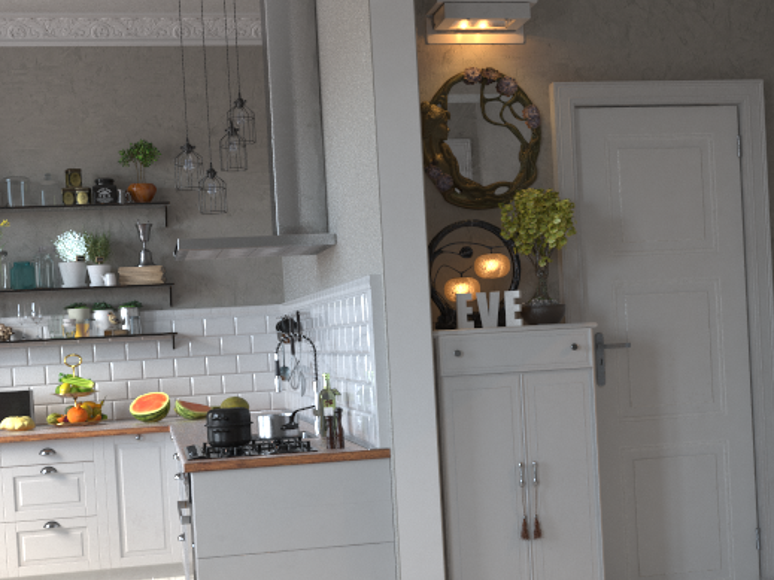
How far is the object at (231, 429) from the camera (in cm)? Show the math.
Opposite edges: (206, 427), (251, 427)
Actual span: about 17.5 cm
Span in the image = 251 - 206 = 45 px
Focal length: about 1320 px
Distance = focal length * actual span / span in the image = 1320 * 17.5 / 45 = 513.3 cm
